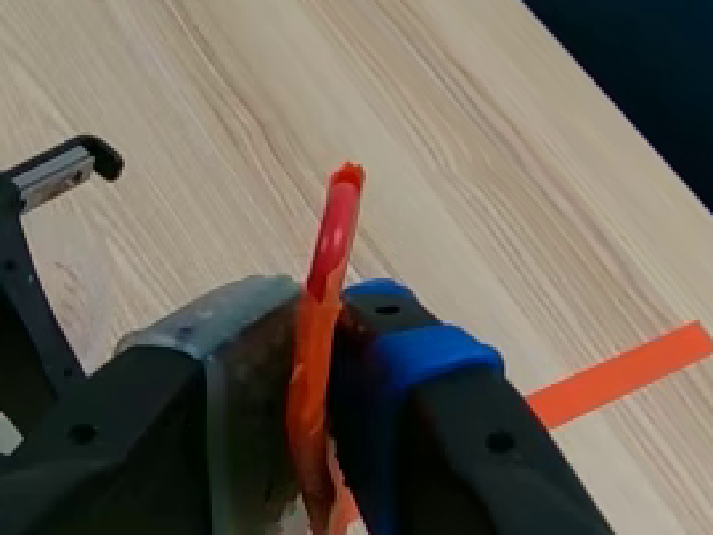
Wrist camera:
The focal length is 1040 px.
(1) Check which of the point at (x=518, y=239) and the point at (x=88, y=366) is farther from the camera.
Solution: The point at (x=518, y=239)
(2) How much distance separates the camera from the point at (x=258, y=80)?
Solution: 583 millimeters
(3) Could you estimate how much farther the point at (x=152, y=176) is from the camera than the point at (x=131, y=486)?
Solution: 438 millimeters
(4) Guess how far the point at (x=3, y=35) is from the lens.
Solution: 564 millimeters
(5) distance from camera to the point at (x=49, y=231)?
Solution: 493 millimeters
